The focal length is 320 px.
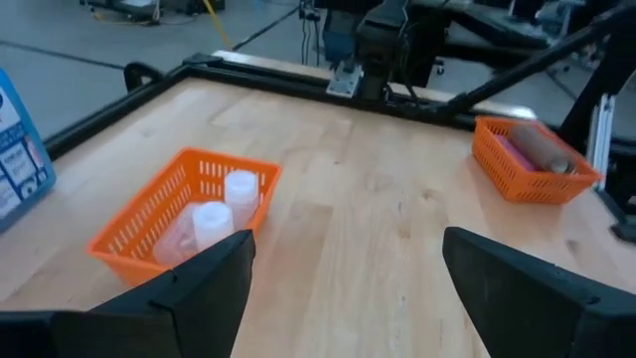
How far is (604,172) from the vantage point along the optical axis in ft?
1.620

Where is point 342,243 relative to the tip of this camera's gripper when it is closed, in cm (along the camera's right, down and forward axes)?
(1.3, 4.6, 23.7)

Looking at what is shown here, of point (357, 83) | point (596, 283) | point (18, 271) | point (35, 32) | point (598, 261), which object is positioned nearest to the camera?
point (596, 283)

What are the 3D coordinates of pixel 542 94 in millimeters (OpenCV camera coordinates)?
(2209, -871, 3179)

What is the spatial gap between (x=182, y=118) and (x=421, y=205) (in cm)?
38.9

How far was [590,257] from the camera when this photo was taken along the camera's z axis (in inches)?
14.63

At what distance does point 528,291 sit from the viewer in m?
0.069

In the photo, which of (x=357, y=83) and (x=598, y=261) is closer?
(x=598, y=261)

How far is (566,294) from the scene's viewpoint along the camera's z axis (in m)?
0.061

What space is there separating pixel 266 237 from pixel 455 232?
264 millimetres

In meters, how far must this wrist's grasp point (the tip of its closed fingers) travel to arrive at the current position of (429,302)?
0.233

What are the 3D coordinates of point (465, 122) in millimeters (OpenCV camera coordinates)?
(266, -109, 588)

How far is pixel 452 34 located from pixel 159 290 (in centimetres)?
107.9

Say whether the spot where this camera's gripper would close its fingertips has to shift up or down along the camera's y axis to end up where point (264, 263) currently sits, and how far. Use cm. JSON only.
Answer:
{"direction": "down", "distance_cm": 6.0}

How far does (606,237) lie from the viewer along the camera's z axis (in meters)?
0.404

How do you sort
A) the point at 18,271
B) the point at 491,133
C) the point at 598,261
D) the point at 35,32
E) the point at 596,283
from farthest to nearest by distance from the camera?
1. the point at 35,32
2. the point at 491,133
3. the point at 598,261
4. the point at 18,271
5. the point at 596,283

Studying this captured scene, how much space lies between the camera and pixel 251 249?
0.103 metres

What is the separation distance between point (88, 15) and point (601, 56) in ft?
15.527

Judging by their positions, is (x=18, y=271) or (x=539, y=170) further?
(x=539, y=170)

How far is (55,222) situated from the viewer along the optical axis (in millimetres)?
324

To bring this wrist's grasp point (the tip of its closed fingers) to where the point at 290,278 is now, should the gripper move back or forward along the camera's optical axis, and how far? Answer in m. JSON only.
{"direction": "forward", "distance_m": 0.195}

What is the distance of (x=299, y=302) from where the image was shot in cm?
28.6

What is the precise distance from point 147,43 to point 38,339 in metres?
3.820

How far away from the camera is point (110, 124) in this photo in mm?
471

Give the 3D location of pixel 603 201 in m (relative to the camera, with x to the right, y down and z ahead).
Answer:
(0.414, 0.028, 0.466)

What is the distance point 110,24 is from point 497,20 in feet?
13.214

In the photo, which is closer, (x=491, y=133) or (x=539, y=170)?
(x=539, y=170)
